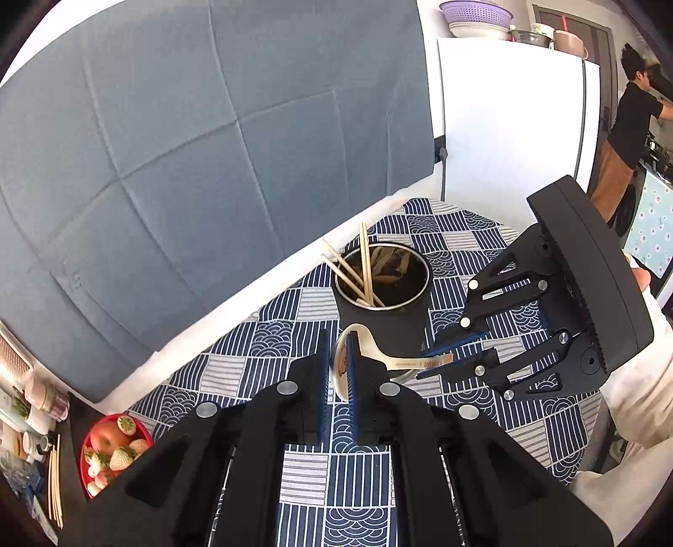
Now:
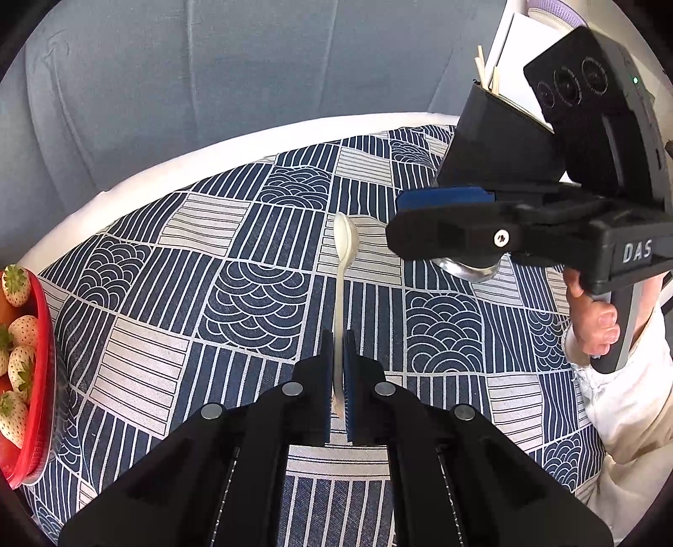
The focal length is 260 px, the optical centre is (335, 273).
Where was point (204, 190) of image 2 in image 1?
[218, 351]
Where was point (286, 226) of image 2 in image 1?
[266, 372]
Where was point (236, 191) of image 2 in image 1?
[236, 349]
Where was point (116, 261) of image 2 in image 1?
[179, 402]
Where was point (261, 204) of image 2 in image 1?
[251, 358]
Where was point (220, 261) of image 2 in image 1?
[234, 400]
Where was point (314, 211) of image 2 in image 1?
[282, 358]
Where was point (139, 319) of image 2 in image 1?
hidden
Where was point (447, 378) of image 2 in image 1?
[358, 455]
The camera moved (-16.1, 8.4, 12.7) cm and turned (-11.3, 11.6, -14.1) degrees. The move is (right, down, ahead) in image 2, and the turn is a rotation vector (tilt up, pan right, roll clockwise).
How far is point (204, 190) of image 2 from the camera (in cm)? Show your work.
In image 1: (218, 351)
Lens distortion: too large to triangulate
Estimated depth ≈ 24.0 cm
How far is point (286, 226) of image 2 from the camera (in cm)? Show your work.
In image 1: (266, 372)
Lens distortion: too large to triangulate
Estimated depth ≈ 23.1 cm
